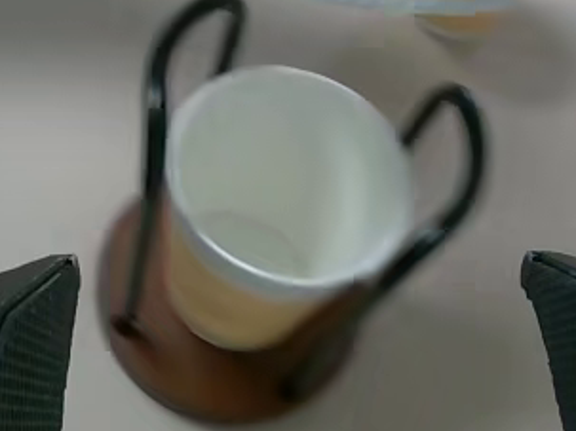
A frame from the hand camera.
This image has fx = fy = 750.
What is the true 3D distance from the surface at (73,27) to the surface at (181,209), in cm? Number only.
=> 17.8
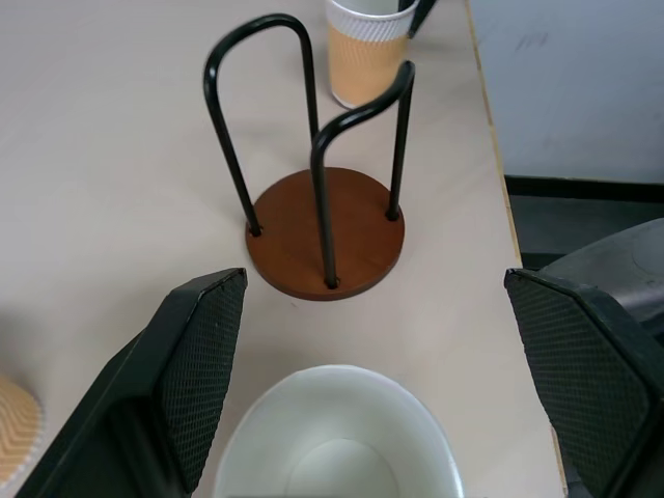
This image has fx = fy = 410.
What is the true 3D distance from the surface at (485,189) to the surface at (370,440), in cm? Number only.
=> 19.6
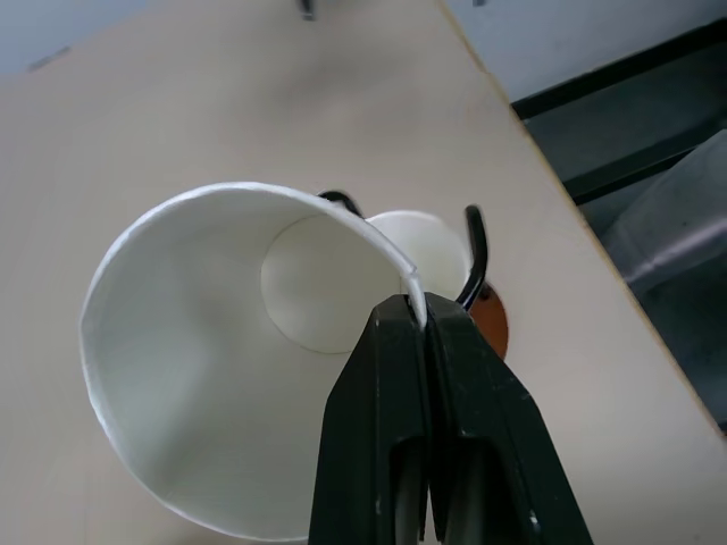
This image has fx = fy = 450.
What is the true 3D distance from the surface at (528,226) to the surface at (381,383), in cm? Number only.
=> 27.6
